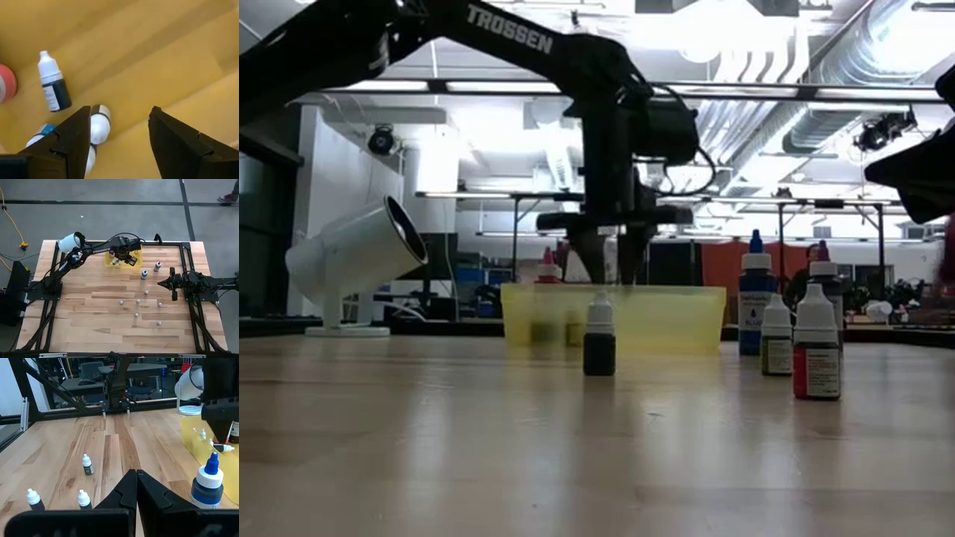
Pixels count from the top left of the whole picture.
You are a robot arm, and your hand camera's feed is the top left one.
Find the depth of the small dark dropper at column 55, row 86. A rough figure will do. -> 6 inches
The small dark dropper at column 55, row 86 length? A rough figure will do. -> 2 inches
